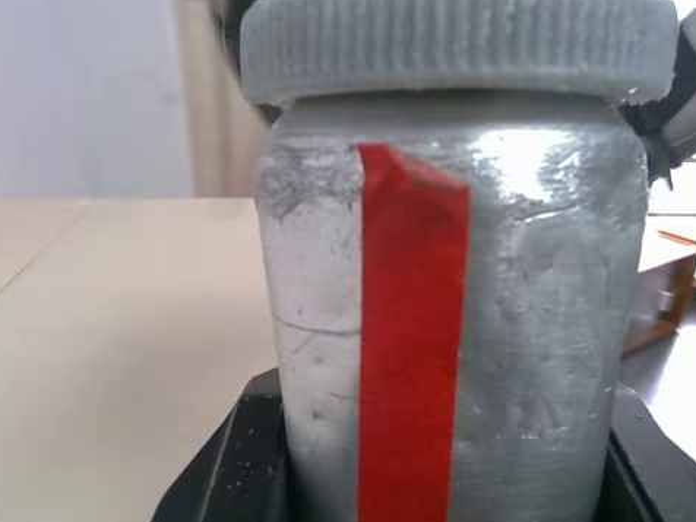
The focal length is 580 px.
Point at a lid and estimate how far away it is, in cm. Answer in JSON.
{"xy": [607, 46], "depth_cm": 5.5}
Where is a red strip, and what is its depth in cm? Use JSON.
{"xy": [415, 206], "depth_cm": 5.5}
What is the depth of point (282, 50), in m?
0.059
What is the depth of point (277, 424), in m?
0.073
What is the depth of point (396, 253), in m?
0.055
